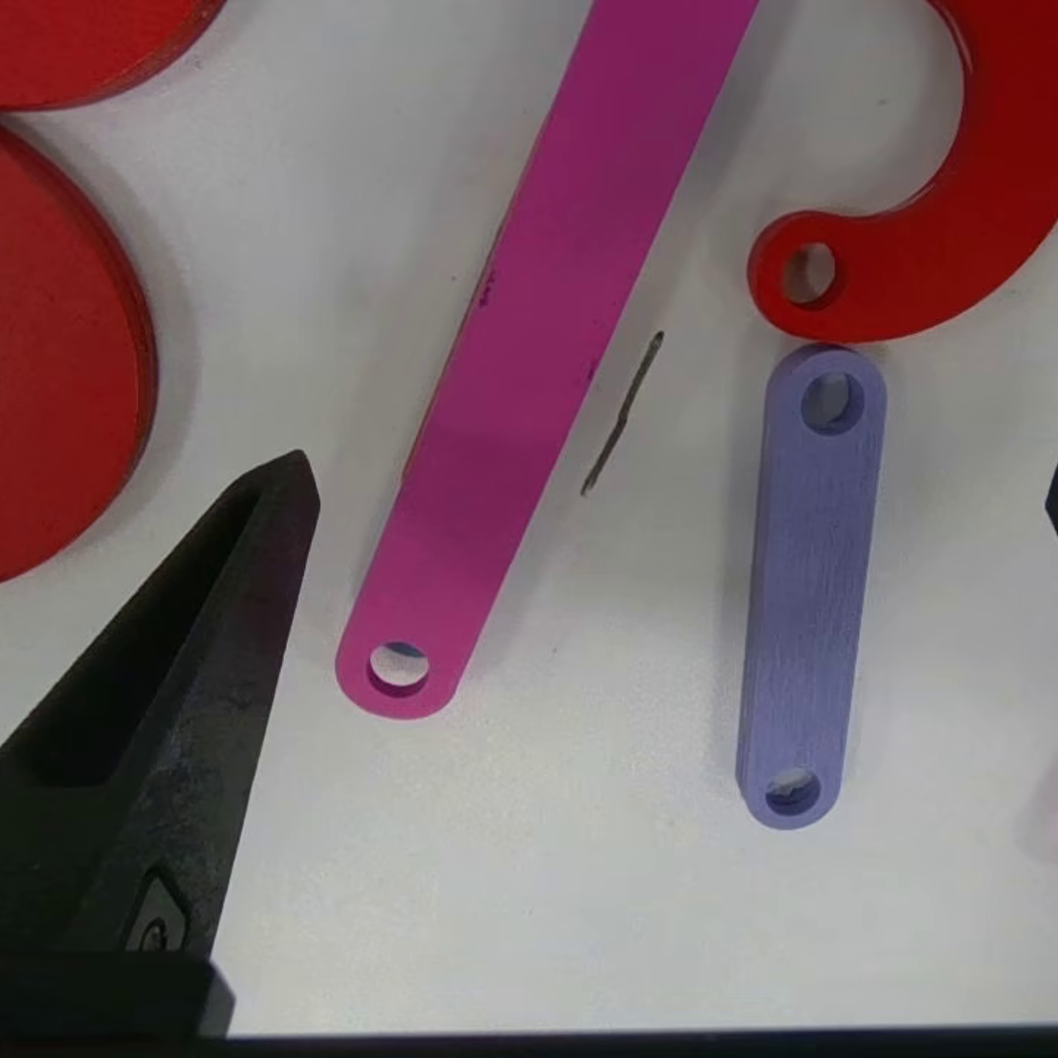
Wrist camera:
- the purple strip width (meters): 0.02
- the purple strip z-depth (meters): 0.16
